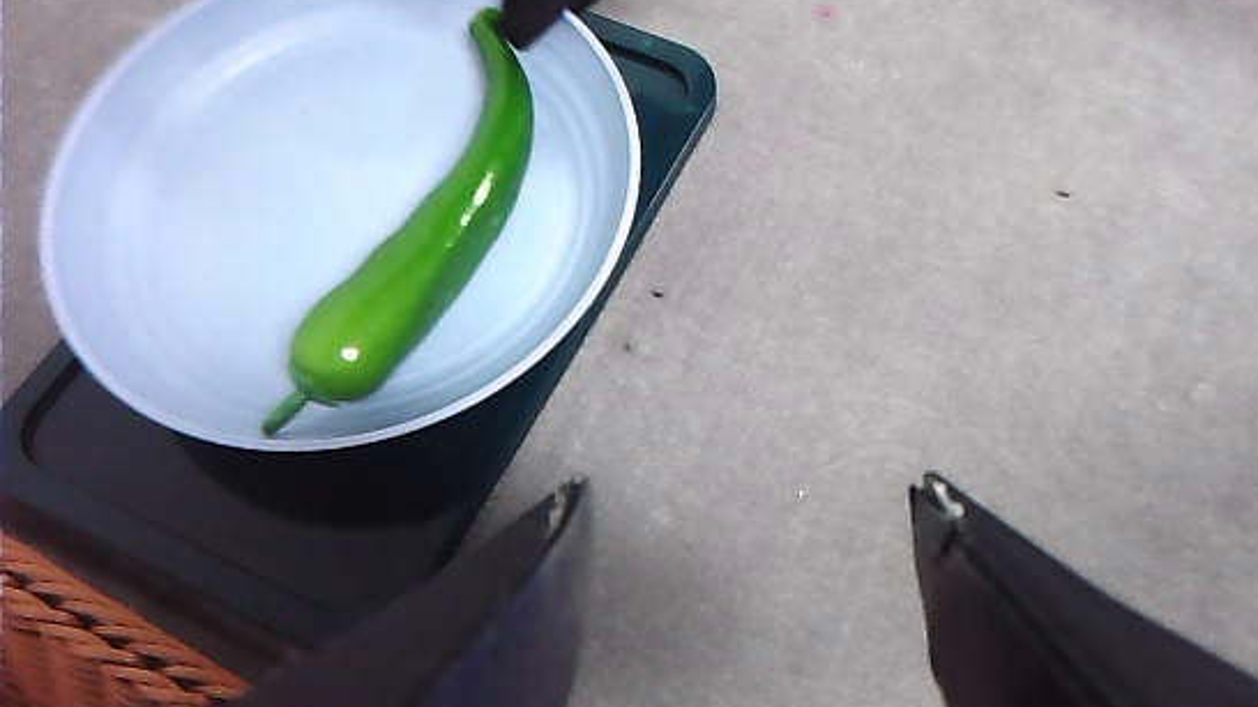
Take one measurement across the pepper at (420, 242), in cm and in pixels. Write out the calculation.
Actual size ≈ 13.8 cm
Endpoints: (329, 403), (520, 67)
Size in pixels = √((520 − 329)² + (403 − 67)²) = 386 px
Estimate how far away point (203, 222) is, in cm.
36.7
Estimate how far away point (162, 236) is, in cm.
35.9
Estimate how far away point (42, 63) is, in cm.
44.0
